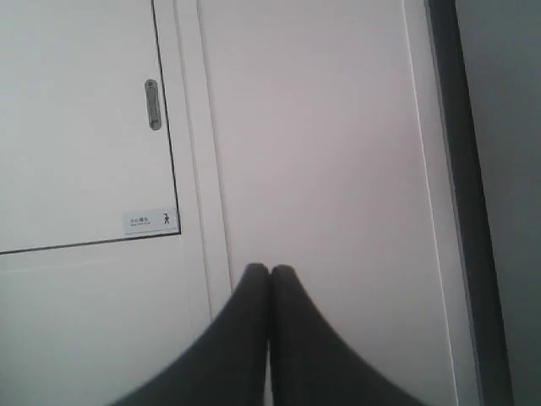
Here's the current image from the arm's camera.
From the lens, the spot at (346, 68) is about 115.8 cm away.
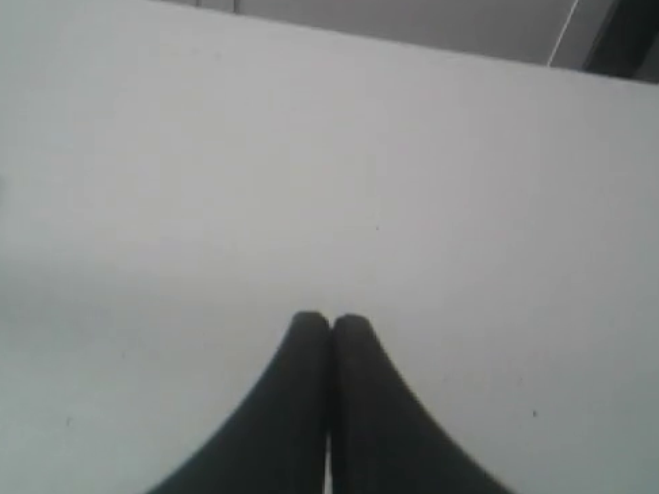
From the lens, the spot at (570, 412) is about 42.9 cm away.
